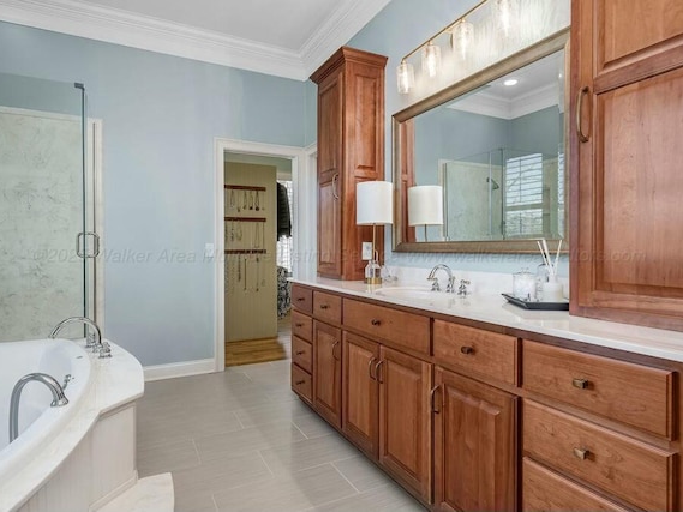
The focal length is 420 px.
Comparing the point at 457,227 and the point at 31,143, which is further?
the point at 31,143

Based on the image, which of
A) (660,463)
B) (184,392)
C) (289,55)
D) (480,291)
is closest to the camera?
(660,463)

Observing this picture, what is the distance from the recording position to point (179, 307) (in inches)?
143

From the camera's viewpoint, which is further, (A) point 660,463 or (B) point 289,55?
(B) point 289,55

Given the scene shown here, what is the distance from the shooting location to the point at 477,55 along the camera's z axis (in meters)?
2.18

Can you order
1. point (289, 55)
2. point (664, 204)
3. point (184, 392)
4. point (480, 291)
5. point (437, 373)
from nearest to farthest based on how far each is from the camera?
point (664, 204), point (437, 373), point (480, 291), point (184, 392), point (289, 55)

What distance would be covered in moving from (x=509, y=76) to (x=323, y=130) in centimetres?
147

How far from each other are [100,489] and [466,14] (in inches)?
106

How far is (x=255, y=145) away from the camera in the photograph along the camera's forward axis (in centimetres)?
390

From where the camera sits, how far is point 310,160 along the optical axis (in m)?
4.09

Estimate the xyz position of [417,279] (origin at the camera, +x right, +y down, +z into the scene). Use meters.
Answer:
(0.47, 0.15, 2.59)

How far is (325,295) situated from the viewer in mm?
2451

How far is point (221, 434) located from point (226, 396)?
2.21ft

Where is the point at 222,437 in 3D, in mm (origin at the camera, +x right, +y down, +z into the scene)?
(-693, 1057, 2425)

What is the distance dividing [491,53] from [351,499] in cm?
221

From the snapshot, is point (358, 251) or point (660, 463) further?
point (358, 251)

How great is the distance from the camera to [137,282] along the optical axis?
345 centimetres

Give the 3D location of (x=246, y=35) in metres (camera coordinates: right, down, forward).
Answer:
(-0.84, -1.94, 3.66)

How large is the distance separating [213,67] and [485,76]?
2588 millimetres

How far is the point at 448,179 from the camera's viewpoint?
239cm

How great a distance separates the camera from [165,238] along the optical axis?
3.56 meters

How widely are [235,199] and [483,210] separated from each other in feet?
11.9

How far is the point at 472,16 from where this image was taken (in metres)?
2.20
